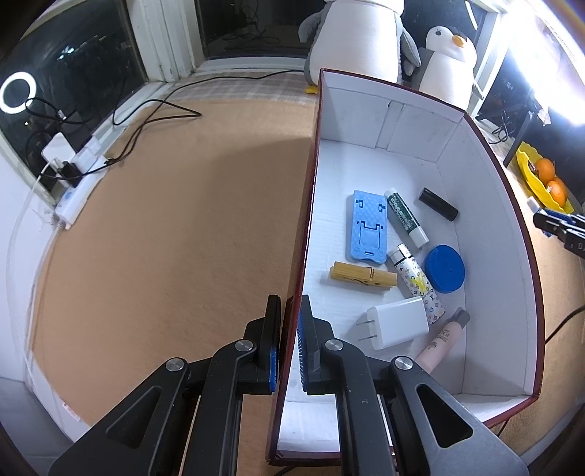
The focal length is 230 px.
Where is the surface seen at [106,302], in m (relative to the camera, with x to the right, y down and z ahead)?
(-0.195, 0.064, 0.177)

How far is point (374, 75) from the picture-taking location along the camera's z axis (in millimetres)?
272

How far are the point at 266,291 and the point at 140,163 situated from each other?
0.868ft

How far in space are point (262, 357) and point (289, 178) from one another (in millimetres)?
203

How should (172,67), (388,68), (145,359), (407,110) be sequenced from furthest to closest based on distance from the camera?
(172,67), (388,68), (407,110), (145,359)

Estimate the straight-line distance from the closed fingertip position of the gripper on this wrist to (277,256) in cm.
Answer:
7.7

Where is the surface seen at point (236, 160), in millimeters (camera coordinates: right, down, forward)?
(-64, -101, 258)

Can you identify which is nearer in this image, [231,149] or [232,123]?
[231,149]

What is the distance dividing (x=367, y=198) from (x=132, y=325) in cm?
27.1

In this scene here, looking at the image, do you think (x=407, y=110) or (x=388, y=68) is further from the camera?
(x=388, y=68)

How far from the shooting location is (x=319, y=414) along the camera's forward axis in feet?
0.460

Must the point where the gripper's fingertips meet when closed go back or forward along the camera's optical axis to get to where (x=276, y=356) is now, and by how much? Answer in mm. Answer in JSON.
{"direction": "back", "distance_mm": 51}

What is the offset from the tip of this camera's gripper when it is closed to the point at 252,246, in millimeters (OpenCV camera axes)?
(-33, -32, 77)

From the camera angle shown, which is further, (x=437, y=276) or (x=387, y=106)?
(x=387, y=106)

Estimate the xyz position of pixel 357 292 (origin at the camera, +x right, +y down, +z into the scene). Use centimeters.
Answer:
(6.0, 4.3, 18.7)

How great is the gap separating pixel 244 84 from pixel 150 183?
282mm

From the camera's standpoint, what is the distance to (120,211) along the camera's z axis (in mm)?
228

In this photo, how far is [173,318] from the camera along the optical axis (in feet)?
0.577

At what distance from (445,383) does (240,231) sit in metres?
0.254

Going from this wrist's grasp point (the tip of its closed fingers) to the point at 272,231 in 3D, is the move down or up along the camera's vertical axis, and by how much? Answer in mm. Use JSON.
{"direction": "up", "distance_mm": 46}

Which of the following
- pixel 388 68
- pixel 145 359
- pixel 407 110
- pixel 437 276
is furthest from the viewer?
pixel 388 68

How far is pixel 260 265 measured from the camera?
0.200 m

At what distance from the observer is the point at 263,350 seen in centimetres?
7.9

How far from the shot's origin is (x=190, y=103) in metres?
0.335

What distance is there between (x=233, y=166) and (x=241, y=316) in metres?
0.172

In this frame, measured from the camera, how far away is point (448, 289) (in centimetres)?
17.5

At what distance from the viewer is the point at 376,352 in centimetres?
16.4
